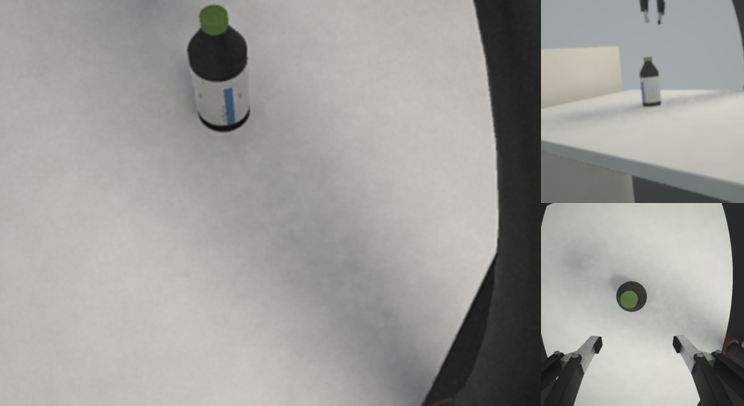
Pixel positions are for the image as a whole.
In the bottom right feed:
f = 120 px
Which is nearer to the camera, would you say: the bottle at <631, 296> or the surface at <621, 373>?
The bottle at <631, 296>.

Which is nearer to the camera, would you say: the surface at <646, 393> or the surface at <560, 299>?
The surface at <560, 299>.

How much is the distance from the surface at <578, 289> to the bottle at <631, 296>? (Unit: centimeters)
25.9 cm.

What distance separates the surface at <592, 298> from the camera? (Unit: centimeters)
37.2 cm.

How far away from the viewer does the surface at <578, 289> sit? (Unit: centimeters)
36.6 cm.

